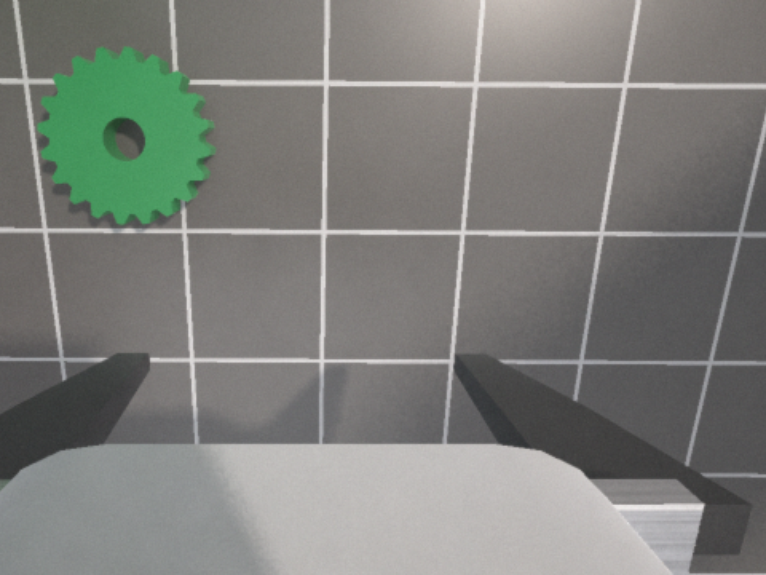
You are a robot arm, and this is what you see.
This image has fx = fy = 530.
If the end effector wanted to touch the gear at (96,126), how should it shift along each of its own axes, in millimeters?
left 64mm, up 57mm, forward 52mm
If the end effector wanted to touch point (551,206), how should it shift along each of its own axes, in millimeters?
right 87mm, up 30mm, forward 63mm
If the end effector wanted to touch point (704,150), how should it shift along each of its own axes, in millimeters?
right 136mm, up 49mm, forward 63mm
